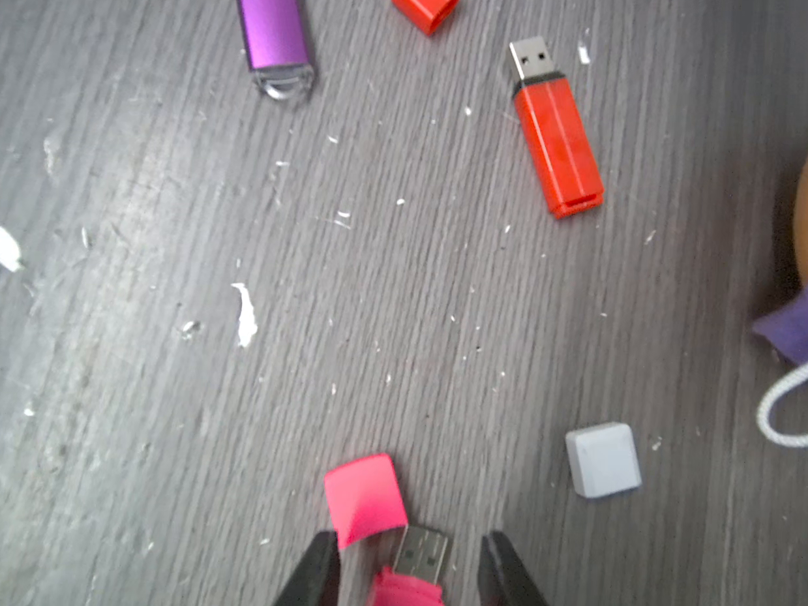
> If this photo were flipped top-to-bottom, which side of the red USB drive at pixel (552, 122) would the purple metallic USB drive at pixel (278, 55) be on: right or left?
left
> To line the purple metallic USB drive at pixel (278, 55) up horizontally with the red USB drive at pixel (552, 122) in the image, which way should it not slide, left or right?
left
